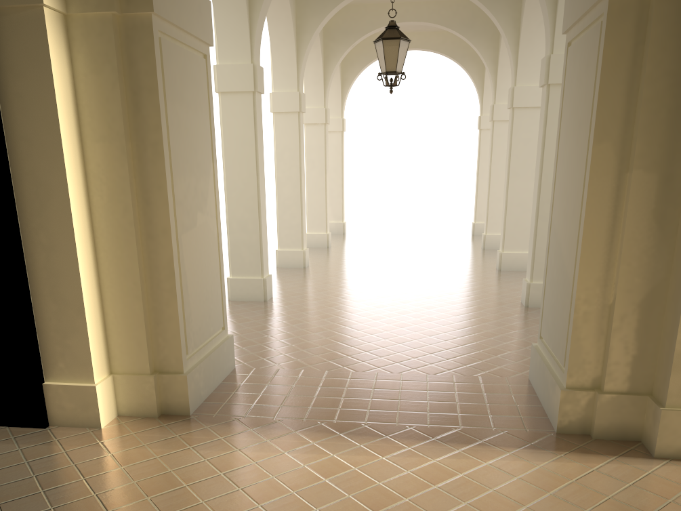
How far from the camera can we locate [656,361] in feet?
16.4

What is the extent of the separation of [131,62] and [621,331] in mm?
4749

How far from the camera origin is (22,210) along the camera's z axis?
525 cm

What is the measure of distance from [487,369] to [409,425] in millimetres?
1963

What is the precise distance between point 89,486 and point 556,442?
155 inches

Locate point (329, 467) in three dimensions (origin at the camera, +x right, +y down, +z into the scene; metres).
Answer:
(-0.09, 1.72, 4.64)

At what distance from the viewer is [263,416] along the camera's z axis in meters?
5.68

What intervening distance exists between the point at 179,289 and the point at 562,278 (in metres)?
3.63

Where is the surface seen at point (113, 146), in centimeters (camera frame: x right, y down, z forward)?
(-197, -93, 537)

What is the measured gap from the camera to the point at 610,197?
498 centimetres

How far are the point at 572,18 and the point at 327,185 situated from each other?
42.0ft

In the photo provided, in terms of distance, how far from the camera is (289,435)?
17.2ft

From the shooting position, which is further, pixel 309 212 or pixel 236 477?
pixel 309 212

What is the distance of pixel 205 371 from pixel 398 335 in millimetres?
3299

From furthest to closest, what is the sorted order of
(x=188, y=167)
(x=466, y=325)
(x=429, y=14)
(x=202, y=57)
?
(x=429, y=14) > (x=466, y=325) > (x=202, y=57) > (x=188, y=167)

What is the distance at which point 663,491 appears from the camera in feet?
13.9

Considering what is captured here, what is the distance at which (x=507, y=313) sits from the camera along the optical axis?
9.86 m

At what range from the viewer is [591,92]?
5109 millimetres

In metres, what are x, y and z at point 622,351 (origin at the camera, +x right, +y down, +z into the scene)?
(2.42, 0.82, 5.03)

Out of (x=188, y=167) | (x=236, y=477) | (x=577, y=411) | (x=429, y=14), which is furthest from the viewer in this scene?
(x=429, y=14)

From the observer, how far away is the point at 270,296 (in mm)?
11138

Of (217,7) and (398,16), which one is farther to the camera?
(398,16)
